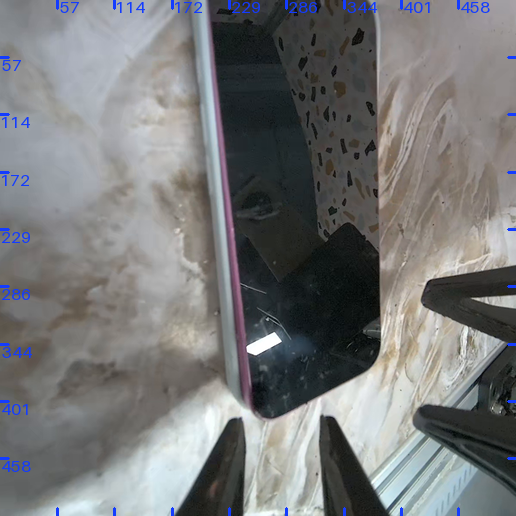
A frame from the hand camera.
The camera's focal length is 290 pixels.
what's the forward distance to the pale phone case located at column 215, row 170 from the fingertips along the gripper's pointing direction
41 millimetres

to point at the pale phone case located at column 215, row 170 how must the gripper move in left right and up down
22 millimetres left / 72 millimetres up

